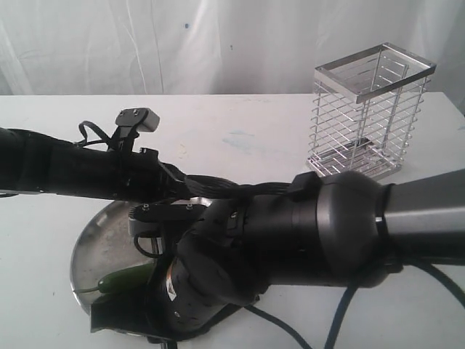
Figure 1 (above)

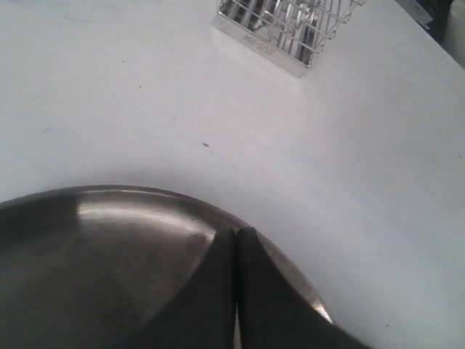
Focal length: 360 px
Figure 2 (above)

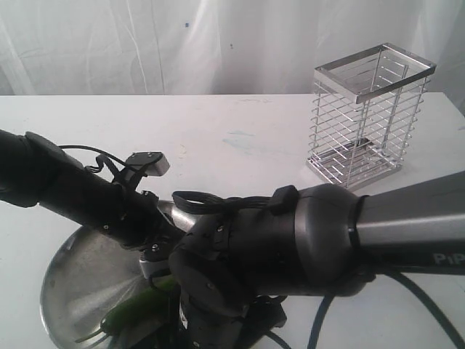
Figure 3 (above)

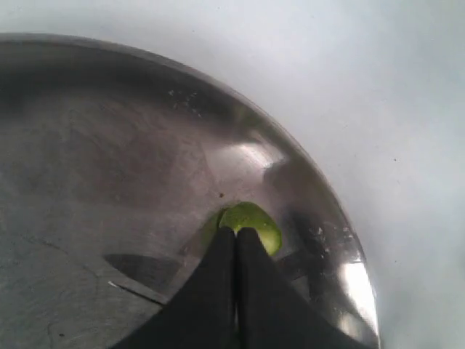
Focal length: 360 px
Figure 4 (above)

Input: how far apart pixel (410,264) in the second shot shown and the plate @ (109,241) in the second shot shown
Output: 228 mm
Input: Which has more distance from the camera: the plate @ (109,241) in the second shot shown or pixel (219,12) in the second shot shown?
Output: pixel (219,12) in the second shot shown
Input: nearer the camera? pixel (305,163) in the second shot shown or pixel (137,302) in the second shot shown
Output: pixel (137,302) in the second shot shown
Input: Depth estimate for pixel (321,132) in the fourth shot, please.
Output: 195 mm
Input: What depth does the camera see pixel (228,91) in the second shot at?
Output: 300 mm
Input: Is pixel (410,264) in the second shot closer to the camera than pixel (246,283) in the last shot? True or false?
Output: false
